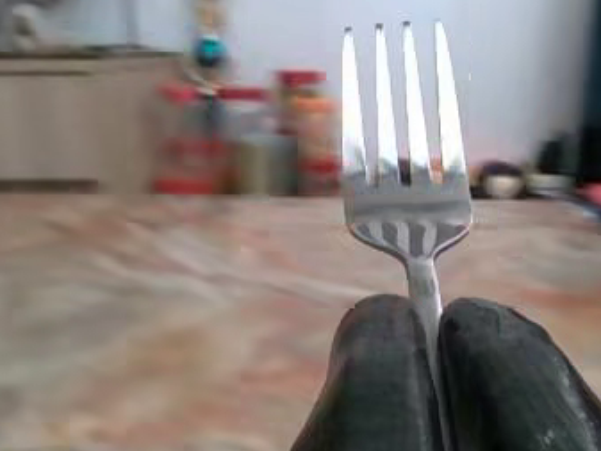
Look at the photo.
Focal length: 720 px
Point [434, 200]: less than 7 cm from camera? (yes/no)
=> no
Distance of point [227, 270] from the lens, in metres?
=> 0.622
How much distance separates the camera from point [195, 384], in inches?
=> 16.3
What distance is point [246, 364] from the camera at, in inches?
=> 17.3
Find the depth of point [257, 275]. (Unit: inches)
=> 24.0
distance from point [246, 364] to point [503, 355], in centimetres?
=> 37.5
